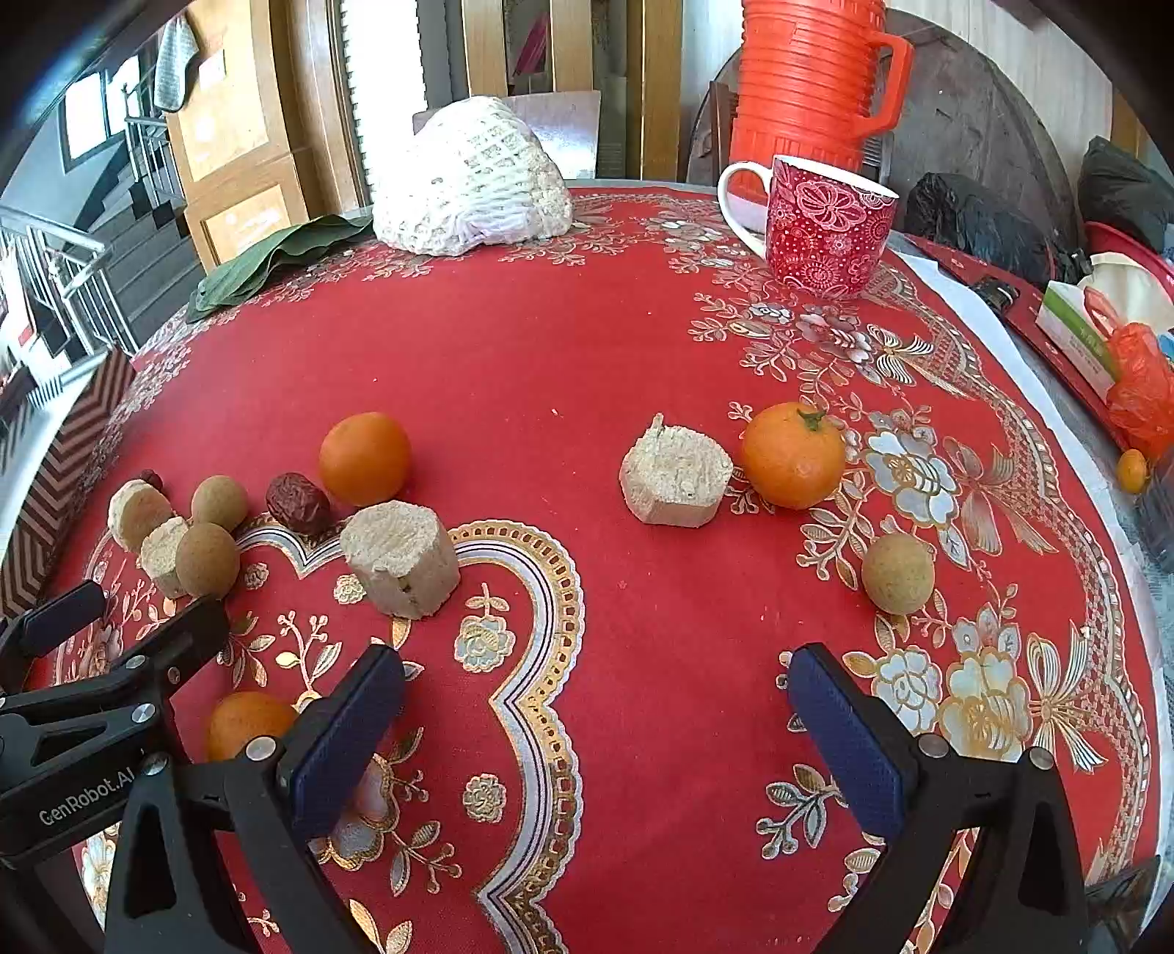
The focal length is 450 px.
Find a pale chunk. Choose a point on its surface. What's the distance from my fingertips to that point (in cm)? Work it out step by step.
Where the fingertips would meet: at (593, 646), depth ≈ 12.9 cm
Pale chunk: at (676, 481), depth ≈ 12.8 cm
Ahead = object depth − fingertip depth = 12.8 − 12.9 = -0.1 cm
Right of the fingertips ≈ 2.4 cm
Down from the fingertips ≈ -4.8 cm
Distance = √(ahead² + right² + down²) = √((-0.1)² + 2.4² + (-4.8)²) = 5.4 cm
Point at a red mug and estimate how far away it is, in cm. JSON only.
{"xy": [830, 228], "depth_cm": 19.6}
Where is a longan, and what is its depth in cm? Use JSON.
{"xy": [897, 574], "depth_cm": 10.7}
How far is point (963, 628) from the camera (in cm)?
11.2
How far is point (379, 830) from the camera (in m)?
0.086
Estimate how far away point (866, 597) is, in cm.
12.1
